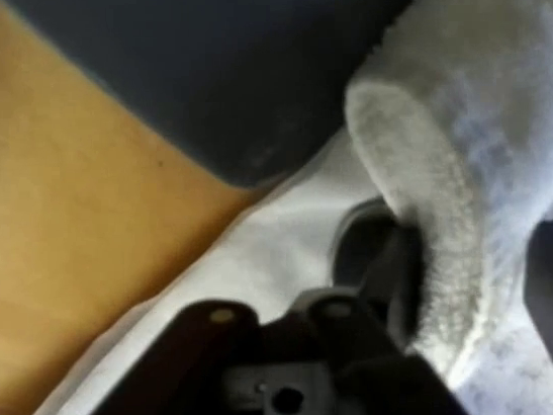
measured depth of the spot at pixel (500,70): 11.7 cm.
farther object (the spot at pixel (119,241) | the spot at pixel (235,8)): The spot at pixel (119,241).
closer: the spot at pixel (189,256) or the spot at pixel (335,312): The spot at pixel (335,312).
